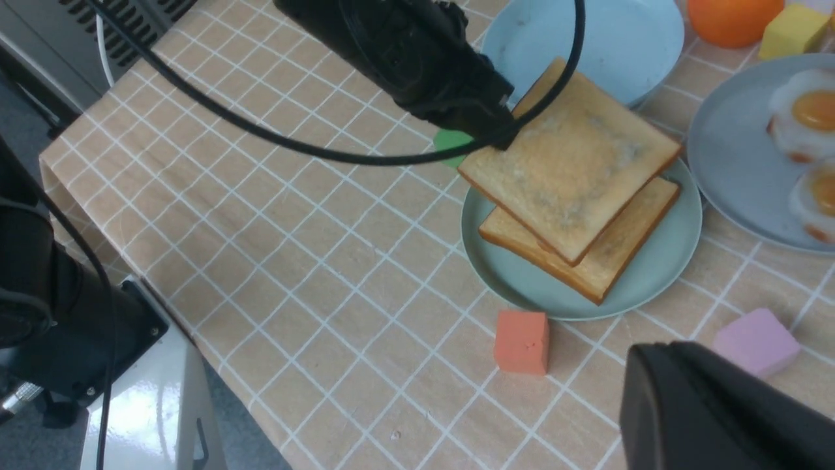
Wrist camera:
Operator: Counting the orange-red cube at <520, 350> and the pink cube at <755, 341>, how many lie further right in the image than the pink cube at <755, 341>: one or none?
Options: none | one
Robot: none
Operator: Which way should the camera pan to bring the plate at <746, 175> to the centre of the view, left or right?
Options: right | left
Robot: right
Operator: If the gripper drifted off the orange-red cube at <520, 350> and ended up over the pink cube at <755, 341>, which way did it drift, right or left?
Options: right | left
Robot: right
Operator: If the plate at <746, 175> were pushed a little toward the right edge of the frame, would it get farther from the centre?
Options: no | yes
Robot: yes
